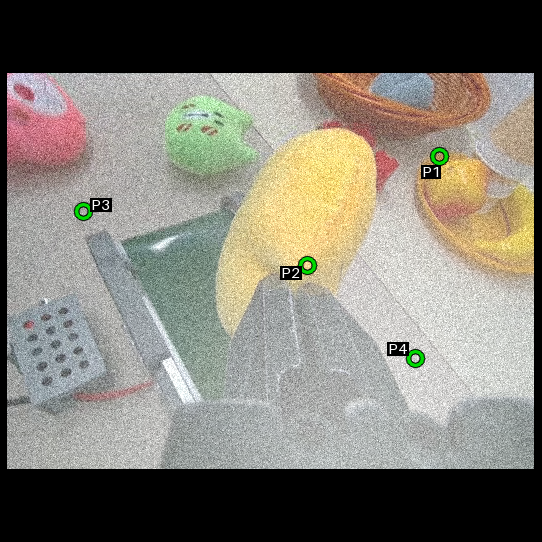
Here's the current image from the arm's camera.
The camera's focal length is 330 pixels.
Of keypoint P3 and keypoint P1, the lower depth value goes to keypoint P3.
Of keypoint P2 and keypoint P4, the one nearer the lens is keypoint P2.
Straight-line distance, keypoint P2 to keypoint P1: 42.1 cm.
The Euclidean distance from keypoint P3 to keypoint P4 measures 31.4 cm.
